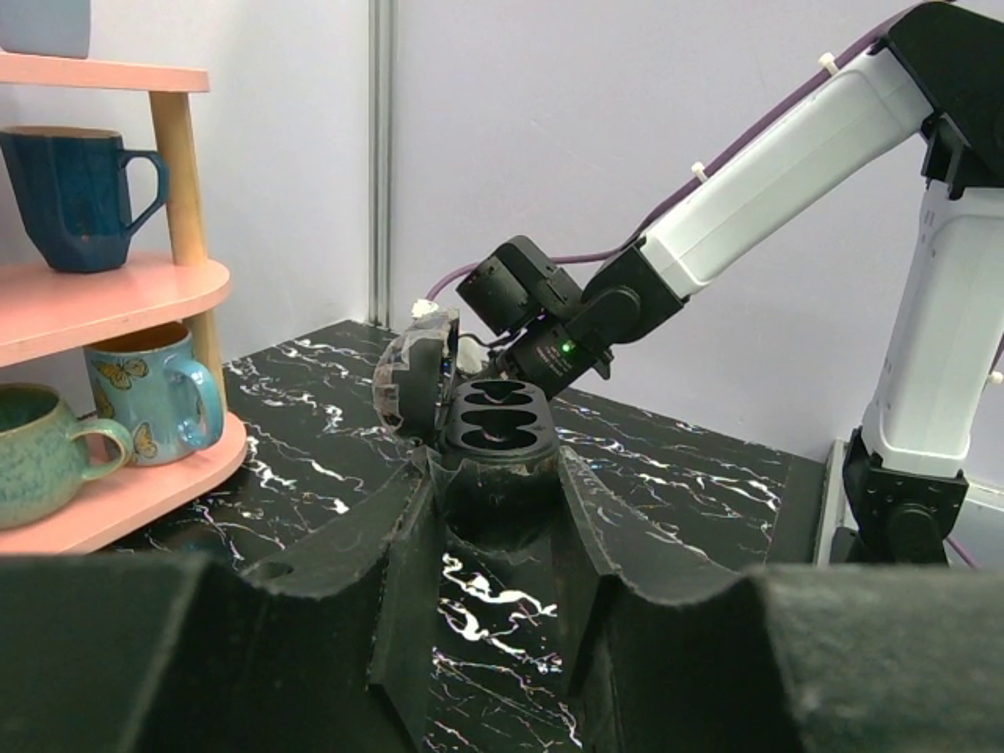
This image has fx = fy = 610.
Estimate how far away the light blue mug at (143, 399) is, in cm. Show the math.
True span ≈ 10.9 cm
Edge pixels: (97, 413), (214, 379)
Apparent span = √((214 - 97)² + (413 - 379)²) = 122 px
Depth = focal length × true span / apparent span = 610 × 10.9 / 122 = 54.5 cm
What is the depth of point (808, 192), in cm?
37.9
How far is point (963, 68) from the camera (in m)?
0.319
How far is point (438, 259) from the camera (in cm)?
97.9
